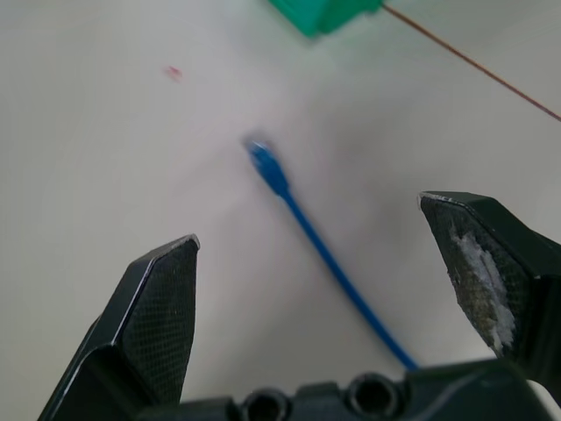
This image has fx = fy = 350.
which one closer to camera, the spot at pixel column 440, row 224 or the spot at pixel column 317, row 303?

It's the spot at pixel column 440, row 224.

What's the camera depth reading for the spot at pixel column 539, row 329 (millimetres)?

60 millimetres from the camera.

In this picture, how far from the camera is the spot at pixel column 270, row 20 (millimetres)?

Estimated at 223 millimetres.

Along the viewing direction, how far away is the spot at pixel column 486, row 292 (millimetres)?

Depth: 72 millimetres.

